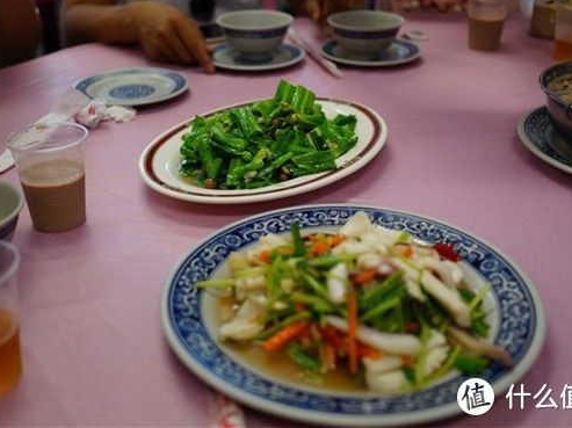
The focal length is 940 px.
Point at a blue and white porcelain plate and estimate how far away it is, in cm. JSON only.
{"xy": [134, 86], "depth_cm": 122.4}
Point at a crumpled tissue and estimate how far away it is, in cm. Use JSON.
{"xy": [103, 114], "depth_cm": 112.3}
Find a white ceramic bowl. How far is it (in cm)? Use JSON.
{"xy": [255, 31], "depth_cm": 128.2}
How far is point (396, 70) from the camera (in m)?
1.287
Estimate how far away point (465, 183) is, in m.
0.971
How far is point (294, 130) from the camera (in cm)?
99.4
